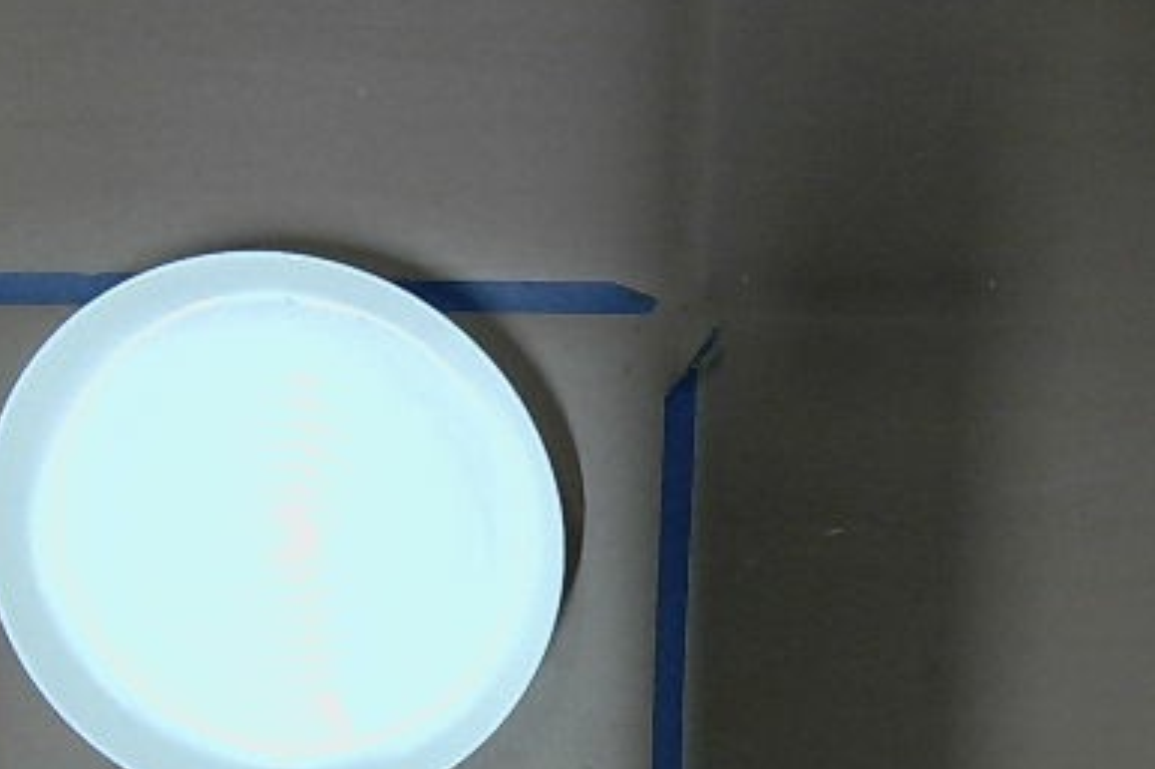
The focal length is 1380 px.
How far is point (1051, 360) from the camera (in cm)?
43.1
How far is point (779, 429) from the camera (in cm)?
43.8
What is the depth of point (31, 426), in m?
0.437
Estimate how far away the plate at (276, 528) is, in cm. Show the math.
Actual span ≈ 18.6 cm
Edges: (63, 325), (480, 742)
Span in pixels = √((480 − 63)² + (742 − 325)²) = 590 px
Distance from the camera = focal length × actual span / span in pixels = 1380 × 18.6 / 590 = 43.5 cm
